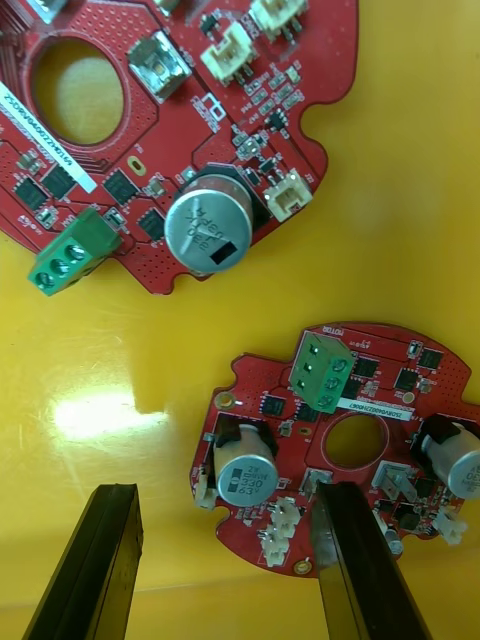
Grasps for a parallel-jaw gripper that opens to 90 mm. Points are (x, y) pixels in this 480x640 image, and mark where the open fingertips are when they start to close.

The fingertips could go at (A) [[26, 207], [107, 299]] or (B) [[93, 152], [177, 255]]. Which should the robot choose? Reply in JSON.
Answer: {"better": "A", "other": "slips"}

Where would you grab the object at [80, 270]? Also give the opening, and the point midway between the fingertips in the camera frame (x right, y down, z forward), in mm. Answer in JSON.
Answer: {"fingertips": [[21, 189], [132, 296]], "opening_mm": 33, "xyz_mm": [-34, -14, 89]}

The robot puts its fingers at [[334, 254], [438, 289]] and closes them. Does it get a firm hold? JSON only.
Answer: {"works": false, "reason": "misses"}

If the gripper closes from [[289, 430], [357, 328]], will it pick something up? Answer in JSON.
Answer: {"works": false, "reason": "blocked"}

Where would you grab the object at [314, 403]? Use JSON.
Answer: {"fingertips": [[244, 345], [405, 399]]}

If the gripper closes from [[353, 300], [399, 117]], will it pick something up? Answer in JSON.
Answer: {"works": false, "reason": "misses"}

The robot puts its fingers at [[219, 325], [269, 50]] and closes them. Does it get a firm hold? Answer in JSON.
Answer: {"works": true}

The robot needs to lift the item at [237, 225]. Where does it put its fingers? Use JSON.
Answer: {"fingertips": [[240, 294], [247, 112]]}

